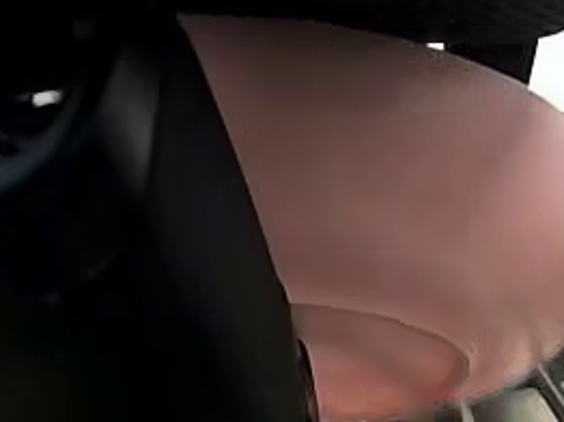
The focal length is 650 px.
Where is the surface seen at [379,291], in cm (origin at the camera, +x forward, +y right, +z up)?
(9.7, 1.5, -1.2)

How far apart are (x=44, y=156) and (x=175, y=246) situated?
1.3 centimetres

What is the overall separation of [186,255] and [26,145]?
0.053 ft

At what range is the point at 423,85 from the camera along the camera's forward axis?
0.300 feet

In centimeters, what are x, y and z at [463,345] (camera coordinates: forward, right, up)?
(10.4, 3.0, -2.2)

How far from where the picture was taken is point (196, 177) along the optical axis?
0.062 meters

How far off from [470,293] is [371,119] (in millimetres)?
32

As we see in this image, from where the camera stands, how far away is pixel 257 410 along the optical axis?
70 mm

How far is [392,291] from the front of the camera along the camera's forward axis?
0.097 m

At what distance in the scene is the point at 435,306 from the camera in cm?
9.9

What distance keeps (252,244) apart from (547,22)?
0.153 ft

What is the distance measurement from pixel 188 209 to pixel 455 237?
0.050 metres

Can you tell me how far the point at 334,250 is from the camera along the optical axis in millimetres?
95

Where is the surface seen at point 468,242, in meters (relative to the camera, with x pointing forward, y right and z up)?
(0.097, 0.028, -0.005)

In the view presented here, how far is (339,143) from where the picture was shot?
9.1 centimetres

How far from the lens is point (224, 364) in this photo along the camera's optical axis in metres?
0.065

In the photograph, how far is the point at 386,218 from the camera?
0.310ft
